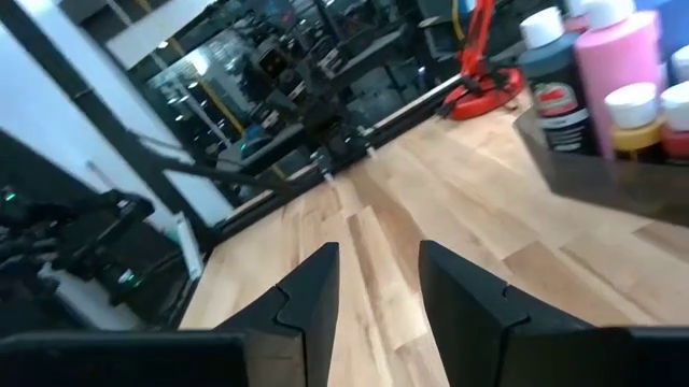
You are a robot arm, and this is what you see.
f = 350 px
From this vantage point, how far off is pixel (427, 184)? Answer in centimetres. 51.3 centimetres.
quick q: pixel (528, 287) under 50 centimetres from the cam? Yes
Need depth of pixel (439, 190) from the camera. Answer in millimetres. Around 480 millimetres.
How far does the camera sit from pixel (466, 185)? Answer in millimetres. Its depth is about 457 millimetres.
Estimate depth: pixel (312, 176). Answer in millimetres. 771 millimetres from the camera.
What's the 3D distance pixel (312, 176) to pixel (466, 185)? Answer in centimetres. The distance is about 39.4 centimetres.
